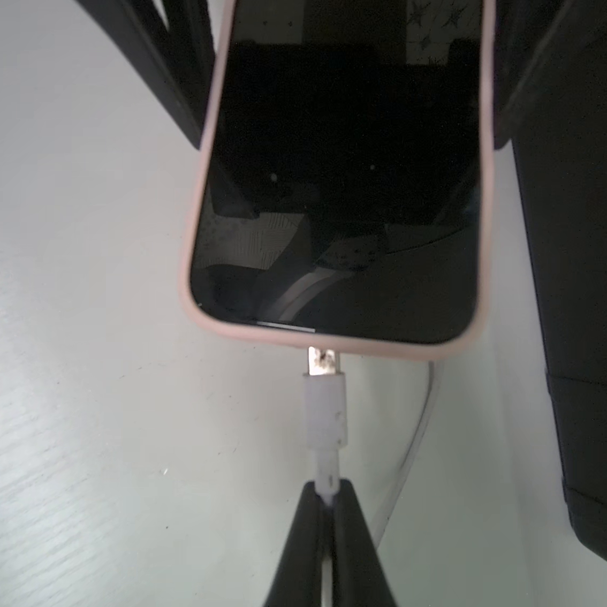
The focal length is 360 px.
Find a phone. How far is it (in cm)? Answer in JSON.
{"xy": [337, 253], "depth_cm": 8.2}
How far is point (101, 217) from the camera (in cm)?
15.5
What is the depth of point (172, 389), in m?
0.16
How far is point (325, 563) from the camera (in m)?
0.07
